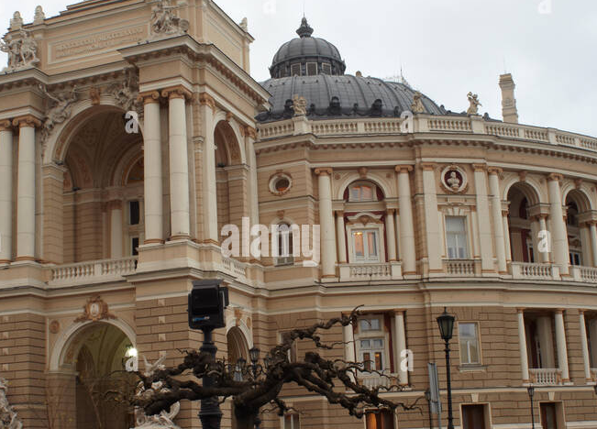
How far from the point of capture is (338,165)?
41.8 meters

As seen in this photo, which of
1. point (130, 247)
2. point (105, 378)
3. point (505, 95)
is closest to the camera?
point (105, 378)

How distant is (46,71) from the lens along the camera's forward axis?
37.6 metres

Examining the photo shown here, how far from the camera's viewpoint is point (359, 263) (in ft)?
133

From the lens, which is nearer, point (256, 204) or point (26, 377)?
point (26, 377)

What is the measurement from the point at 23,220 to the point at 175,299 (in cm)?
776

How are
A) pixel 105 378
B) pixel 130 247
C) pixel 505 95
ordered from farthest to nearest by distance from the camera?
pixel 505 95 > pixel 130 247 > pixel 105 378

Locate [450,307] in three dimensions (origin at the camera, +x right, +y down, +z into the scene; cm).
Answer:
(676, 415, 4018)

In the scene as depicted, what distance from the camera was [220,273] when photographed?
111 ft

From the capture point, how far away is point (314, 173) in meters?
41.5

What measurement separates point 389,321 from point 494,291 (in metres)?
4.93

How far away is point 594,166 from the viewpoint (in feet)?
153

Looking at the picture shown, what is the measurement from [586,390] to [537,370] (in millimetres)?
2858

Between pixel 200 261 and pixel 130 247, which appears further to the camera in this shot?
pixel 130 247

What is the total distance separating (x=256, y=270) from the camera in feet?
126

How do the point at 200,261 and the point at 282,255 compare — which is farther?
the point at 282,255

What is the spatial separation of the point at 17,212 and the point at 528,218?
25.1 m

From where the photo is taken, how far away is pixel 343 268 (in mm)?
40392

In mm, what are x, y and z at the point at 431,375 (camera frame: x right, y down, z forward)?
(3347, 4051, 22603)

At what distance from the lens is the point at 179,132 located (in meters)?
33.8

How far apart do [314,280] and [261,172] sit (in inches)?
233

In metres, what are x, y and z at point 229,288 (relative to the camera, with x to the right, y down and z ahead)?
(-2.69, 2.89, 35.16)

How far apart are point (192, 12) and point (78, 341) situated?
541 inches
